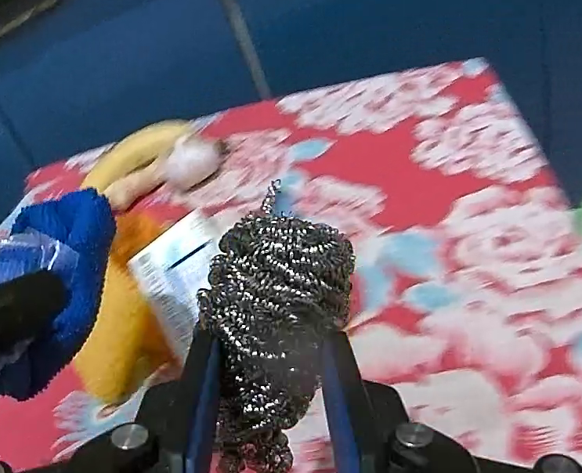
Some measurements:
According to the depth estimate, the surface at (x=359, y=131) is 418 millimeters from the camera.
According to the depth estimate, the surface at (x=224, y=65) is 637 millimeters from the camera.
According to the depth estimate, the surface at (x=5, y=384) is 144 millimeters from the camera.
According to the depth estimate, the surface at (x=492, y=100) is 394 millimeters from the camera.
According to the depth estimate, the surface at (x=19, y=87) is 603 millimeters from the camera.
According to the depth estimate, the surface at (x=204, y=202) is 407 millimeters from the camera.
